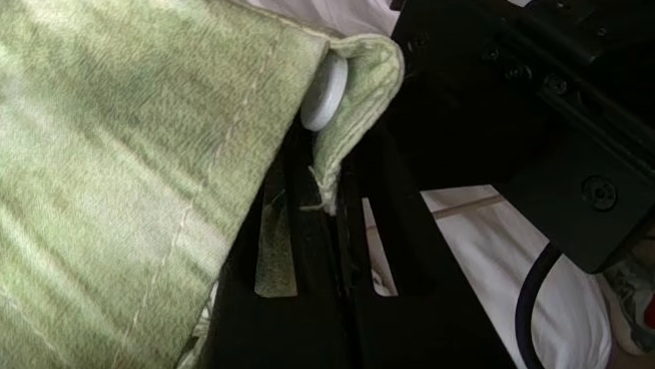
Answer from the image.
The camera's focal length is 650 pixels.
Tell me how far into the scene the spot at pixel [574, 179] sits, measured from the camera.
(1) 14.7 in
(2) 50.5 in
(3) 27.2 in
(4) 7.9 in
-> 4
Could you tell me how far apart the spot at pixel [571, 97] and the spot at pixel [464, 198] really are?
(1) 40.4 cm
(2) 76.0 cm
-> 1
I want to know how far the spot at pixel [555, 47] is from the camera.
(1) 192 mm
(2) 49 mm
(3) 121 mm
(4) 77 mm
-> 1
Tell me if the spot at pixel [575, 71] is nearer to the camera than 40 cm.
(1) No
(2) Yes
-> 2
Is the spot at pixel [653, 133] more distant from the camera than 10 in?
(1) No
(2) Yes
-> 1
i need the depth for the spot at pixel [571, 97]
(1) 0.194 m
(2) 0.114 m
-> 1
